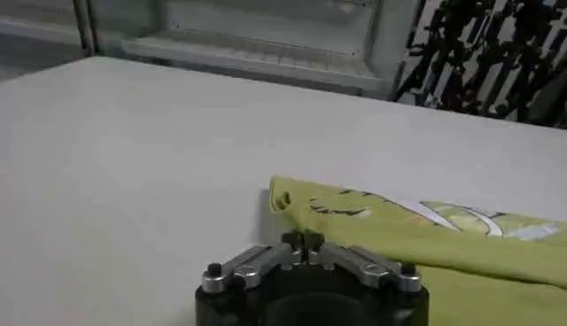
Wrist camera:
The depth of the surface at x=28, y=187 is 0.245 meters.
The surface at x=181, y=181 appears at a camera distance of 0.280 meters.
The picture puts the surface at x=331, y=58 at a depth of 1.198 meters.
